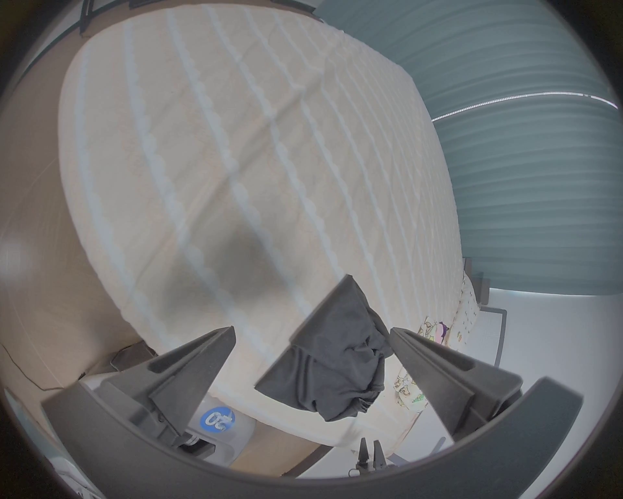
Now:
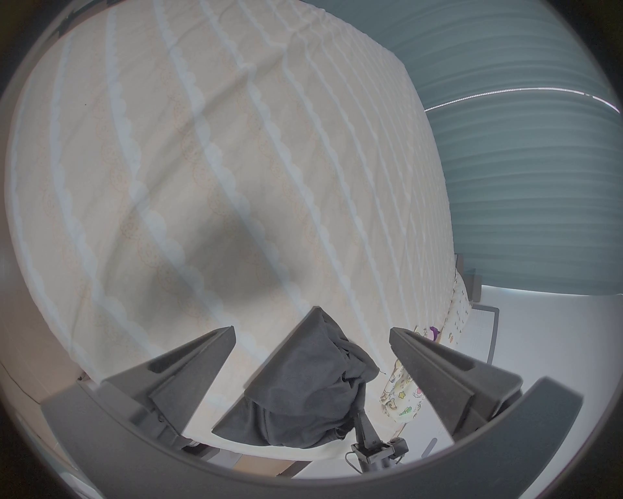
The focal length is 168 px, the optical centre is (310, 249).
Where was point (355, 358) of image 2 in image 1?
[376, 330]
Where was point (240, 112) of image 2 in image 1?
[297, 122]
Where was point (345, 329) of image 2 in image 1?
[369, 300]
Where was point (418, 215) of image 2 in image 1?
[426, 213]
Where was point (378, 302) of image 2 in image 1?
[395, 283]
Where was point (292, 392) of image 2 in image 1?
[330, 346]
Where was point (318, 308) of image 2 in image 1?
[350, 276]
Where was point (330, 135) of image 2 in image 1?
[356, 143]
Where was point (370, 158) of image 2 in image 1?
[385, 162]
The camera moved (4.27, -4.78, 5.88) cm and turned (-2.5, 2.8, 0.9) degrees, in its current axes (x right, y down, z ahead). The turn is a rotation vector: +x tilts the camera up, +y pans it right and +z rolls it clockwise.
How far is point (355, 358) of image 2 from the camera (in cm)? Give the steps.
In image 1: (376, 330)
Lens distortion: too large to triangulate
Depth by eye ≈ 26.6 cm
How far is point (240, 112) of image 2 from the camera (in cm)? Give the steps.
In image 1: (297, 122)
Lens distortion: too large to triangulate
Depth by eye ≈ 14.2 cm
